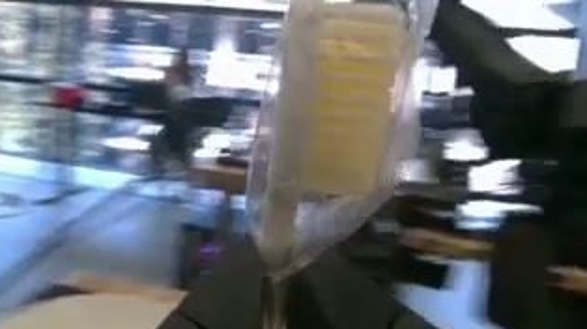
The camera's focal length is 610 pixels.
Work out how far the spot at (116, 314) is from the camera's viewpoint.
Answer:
Roughly 27.3 cm from the viewpoint.
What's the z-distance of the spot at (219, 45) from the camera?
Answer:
Approximately 445.8 cm.
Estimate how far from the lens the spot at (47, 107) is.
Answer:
Roughly 461.0 cm.
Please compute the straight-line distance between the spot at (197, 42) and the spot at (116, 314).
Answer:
437.2 cm or so.
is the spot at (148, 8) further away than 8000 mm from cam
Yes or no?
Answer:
No.
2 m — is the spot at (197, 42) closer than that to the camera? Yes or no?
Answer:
No.
